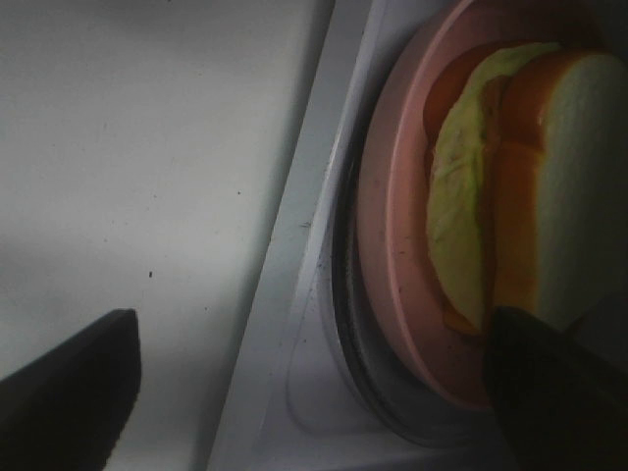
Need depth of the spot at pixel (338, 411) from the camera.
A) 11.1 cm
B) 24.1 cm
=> B) 24.1 cm
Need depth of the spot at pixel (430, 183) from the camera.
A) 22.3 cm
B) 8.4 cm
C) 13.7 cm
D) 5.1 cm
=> A) 22.3 cm
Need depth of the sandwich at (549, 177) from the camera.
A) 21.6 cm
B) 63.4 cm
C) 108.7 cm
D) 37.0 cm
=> A) 21.6 cm
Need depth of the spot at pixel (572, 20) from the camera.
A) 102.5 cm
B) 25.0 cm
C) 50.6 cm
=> B) 25.0 cm
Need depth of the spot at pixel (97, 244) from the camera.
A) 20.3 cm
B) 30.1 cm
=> A) 20.3 cm
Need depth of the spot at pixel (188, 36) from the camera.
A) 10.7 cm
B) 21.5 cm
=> B) 21.5 cm
